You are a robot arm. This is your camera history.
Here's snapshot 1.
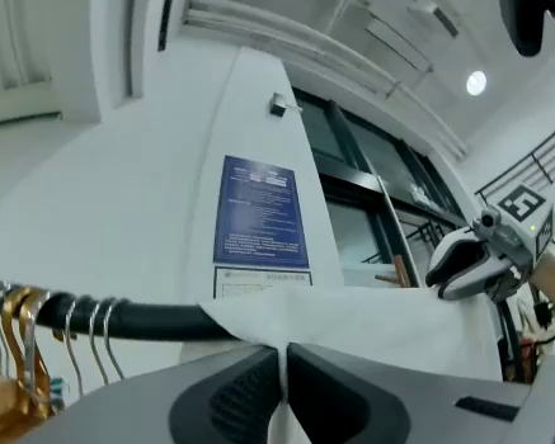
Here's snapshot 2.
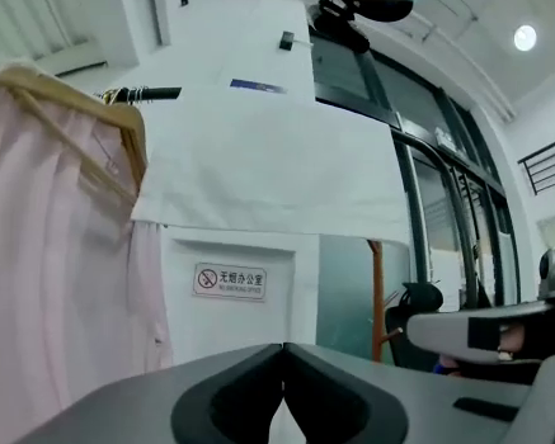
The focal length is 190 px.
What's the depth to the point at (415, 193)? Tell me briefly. About 1325 millimetres.
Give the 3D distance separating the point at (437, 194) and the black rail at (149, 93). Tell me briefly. Looks like 2073 millimetres.
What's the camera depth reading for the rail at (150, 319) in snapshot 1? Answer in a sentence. I'd say 94 millimetres.
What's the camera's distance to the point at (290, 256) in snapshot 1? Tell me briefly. 600 millimetres from the camera.
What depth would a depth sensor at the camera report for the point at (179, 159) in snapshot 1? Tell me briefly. Estimated at 680 millimetres.
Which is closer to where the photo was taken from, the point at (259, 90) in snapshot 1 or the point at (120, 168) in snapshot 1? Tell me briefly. Closer: the point at (120, 168) in snapshot 1
